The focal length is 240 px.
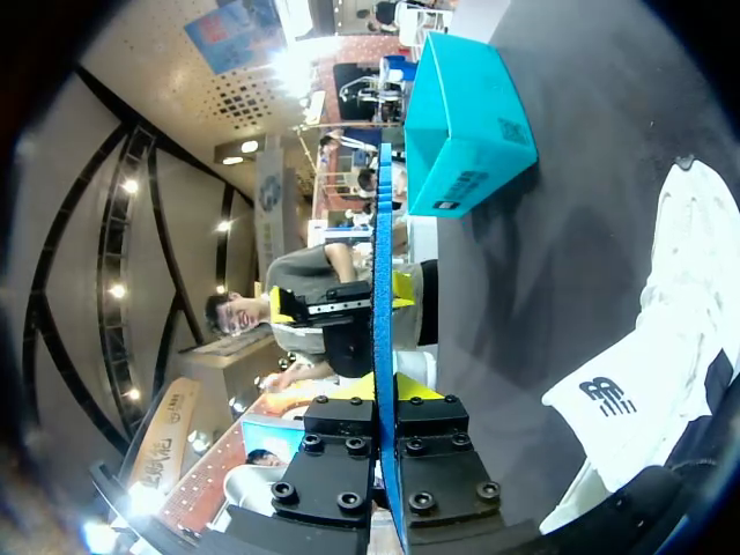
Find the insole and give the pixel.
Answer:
(382, 231)

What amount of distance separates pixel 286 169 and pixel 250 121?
5.732 feet

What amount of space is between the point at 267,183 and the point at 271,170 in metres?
0.365

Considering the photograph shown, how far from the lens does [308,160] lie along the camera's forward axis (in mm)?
5681

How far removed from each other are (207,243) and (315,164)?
11.846 feet

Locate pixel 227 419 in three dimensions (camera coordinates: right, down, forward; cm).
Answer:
(-318.0, 268.5, 352.9)

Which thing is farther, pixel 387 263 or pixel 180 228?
pixel 180 228

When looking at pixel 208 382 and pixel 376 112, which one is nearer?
pixel 208 382

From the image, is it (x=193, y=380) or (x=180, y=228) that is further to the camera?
(x=180, y=228)

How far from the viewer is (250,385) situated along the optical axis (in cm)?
466.7

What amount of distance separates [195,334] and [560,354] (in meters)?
6.801

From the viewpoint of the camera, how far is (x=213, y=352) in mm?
4741

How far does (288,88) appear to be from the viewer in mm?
3865

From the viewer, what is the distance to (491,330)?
0.451m

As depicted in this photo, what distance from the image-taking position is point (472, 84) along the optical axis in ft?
0.851

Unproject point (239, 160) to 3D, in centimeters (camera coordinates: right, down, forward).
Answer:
(-406.1, -344.2, 519.3)

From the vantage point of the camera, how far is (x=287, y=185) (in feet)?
19.143

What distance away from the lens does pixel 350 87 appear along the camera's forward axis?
4.389m
